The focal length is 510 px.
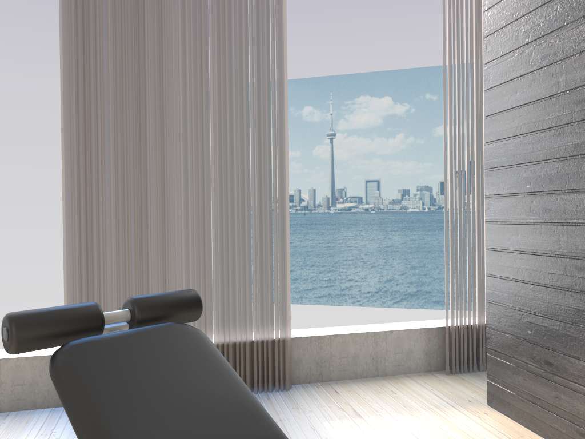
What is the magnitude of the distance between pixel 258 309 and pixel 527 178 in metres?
1.43

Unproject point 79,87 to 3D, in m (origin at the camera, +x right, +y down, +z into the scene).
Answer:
(-1.03, -0.64, 2.45)

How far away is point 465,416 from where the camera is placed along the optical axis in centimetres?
232

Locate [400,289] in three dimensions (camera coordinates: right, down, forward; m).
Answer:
(6.64, 4.32, 31.26)

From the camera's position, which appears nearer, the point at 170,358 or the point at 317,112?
the point at 170,358

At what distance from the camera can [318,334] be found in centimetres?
283

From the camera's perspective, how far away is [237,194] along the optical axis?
8.71ft

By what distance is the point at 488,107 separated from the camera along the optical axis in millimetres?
2408

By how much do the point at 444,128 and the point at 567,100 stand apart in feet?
3.24

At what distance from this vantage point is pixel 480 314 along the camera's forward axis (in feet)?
9.72

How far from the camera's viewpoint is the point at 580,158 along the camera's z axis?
188 cm

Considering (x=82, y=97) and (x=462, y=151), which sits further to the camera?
(x=462, y=151)

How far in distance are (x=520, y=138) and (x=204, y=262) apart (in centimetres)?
159

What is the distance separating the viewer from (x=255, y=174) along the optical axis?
2689mm

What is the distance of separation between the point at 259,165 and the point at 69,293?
3.69 feet

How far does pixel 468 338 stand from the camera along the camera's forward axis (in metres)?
3.00

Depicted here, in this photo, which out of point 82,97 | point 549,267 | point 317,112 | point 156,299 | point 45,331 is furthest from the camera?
point 317,112

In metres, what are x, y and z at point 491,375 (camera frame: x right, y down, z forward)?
(0.95, 0.75, 2.42)

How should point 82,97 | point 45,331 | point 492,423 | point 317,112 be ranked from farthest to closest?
point 317,112
point 82,97
point 492,423
point 45,331

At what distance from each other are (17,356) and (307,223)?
30.5 metres

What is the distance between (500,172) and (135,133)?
175cm

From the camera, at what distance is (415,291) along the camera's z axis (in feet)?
102

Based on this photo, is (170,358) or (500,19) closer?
(170,358)
